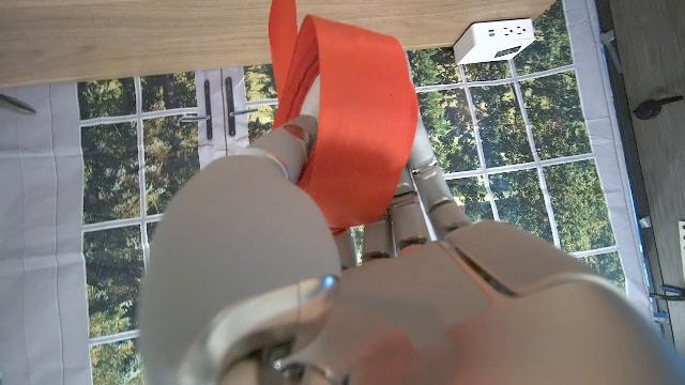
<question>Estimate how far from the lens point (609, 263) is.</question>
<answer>530 mm</answer>
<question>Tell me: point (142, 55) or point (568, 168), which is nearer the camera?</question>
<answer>Point (142, 55)</answer>
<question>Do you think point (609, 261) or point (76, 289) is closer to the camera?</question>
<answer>Point (76, 289)</answer>
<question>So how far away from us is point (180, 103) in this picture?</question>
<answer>500 mm</answer>
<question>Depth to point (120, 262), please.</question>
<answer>462 mm</answer>
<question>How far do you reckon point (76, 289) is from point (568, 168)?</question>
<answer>1062 mm</answer>
